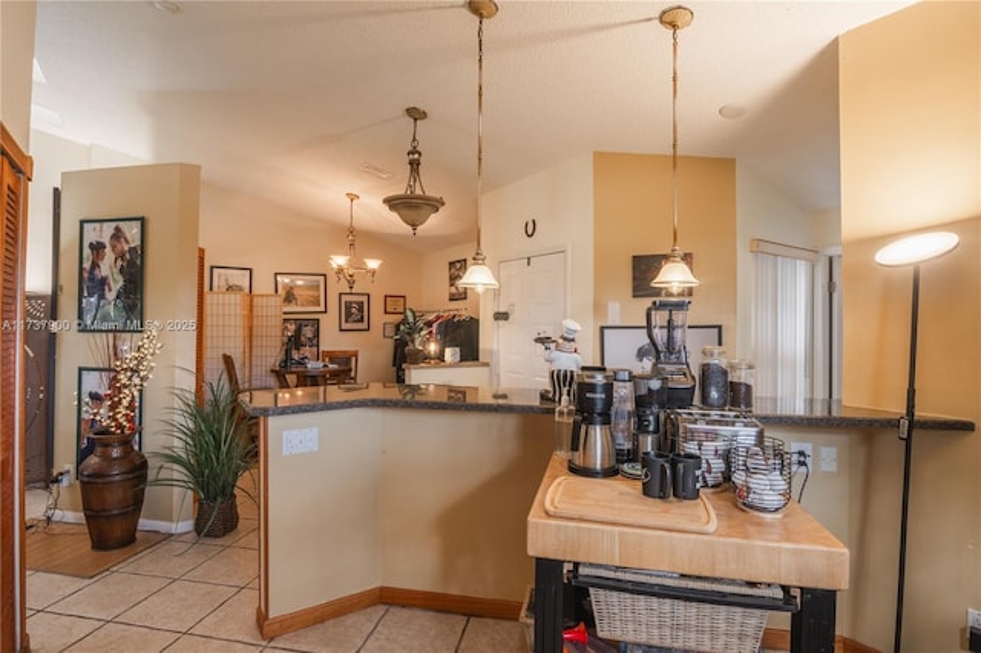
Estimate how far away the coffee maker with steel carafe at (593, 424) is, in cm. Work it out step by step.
Opposite edges: (593, 372), (593, 477)
Actual size: about 32.7 cm
Apparent size = 477 - 372 = 105 px
Focal length: about 460 px
Distance from the camera = focal length * actual size / apparent size = 460 * 32.7 / 105 = 143.3 cm
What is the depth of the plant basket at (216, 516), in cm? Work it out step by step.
Opposite edges: (195, 516), (239, 516)
Actual size: about 28.4 cm
Apparent size = 239 - 195 = 44 px
Distance from the camera = focal length * actual size / apparent size = 460 * 28.4 / 44 = 296.9 cm
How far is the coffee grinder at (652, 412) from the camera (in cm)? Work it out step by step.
Opposite edges: (641, 374), (641, 461)
Actual size: about 28.2 cm
Apparent size = 461 - 374 = 87 px
Distance from the camera = focal length * actual size / apparent size = 460 * 28.2 / 87 = 149.1 cm
